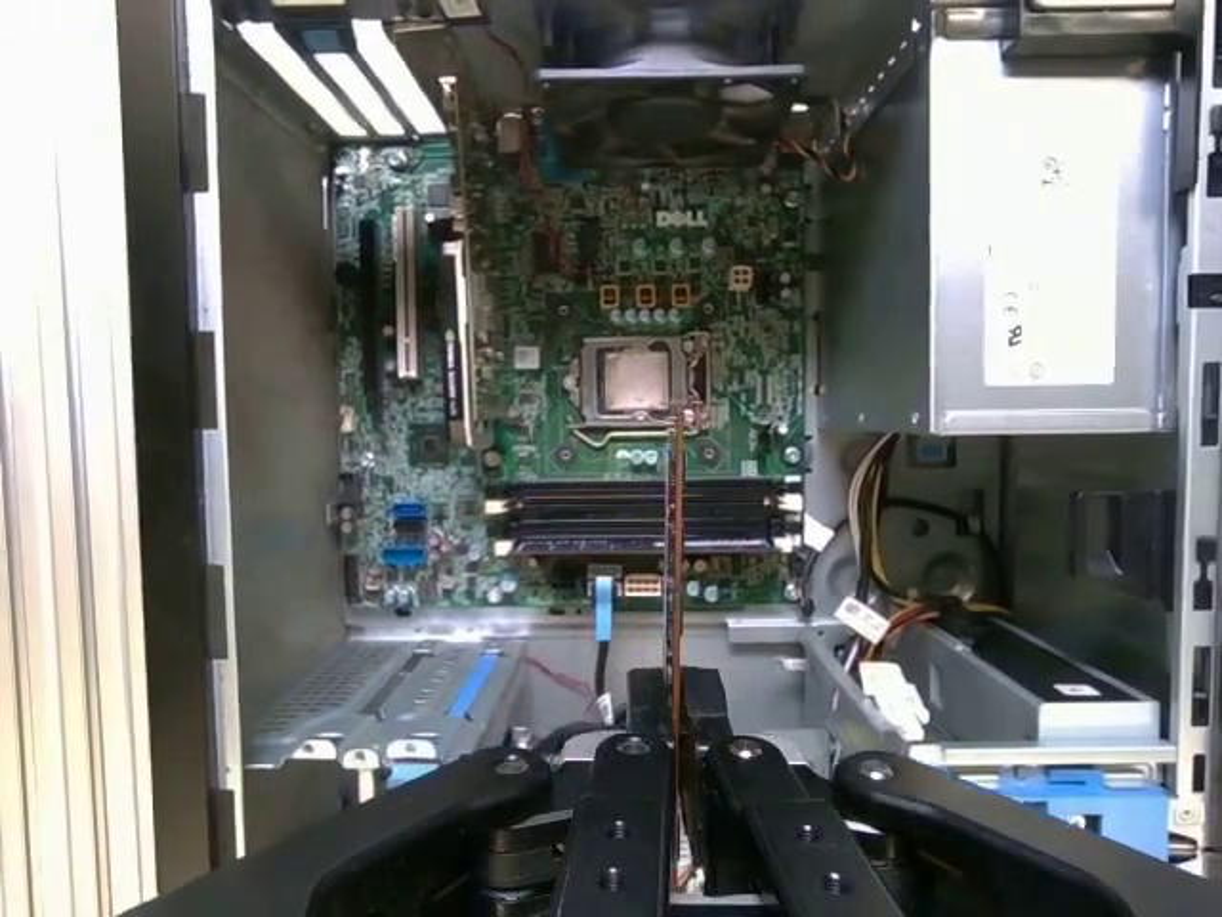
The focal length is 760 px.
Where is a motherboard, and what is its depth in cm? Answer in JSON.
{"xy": [531, 306], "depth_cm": 39.4}
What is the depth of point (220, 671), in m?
0.252
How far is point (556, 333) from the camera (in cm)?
39.4
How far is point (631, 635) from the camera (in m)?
0.417
